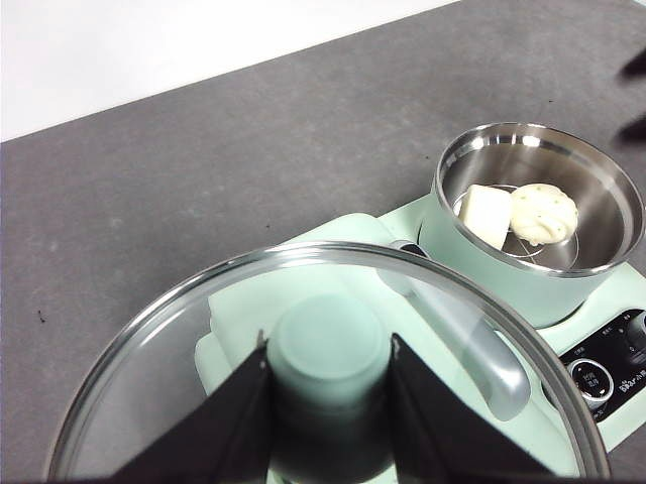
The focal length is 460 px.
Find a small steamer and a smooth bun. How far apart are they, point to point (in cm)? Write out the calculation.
Small steamer: at (535, 217), depth ≈ 37.6 cm
Smooth bun: at (486, 215), depth ≈ 36.1 cm
Offset across the image ≈ 4.5 cm
Depth offset = 37.6 − 36.1 = 1.5 cm
Distance = √(offset across the image² + depth offset²) = √(4.5² + 1.5²) = 4.7 cm
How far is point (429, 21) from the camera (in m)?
0.78
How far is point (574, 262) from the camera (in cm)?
39.4
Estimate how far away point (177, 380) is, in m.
0.17
